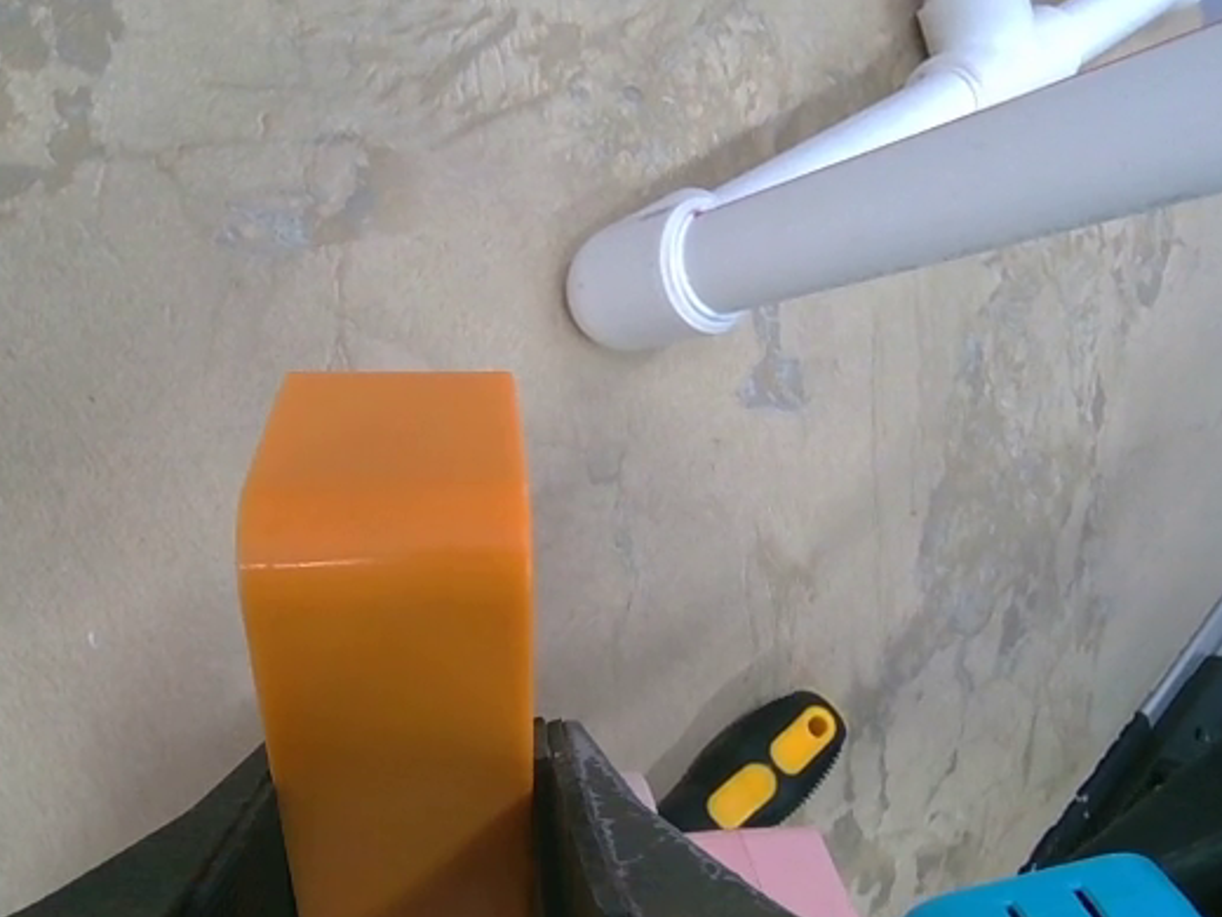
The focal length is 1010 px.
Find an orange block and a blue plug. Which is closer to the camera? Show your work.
Orange block: pixel (386, 544), depth ≈ 9.9 cm
Blue plug: pixel (1105, 908), depth ≈ 17.1 cm
Comparison: 9.9 < 17.1
Closer: orange block
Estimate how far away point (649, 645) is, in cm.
30.7
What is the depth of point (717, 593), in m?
0.320
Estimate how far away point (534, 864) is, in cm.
12.7
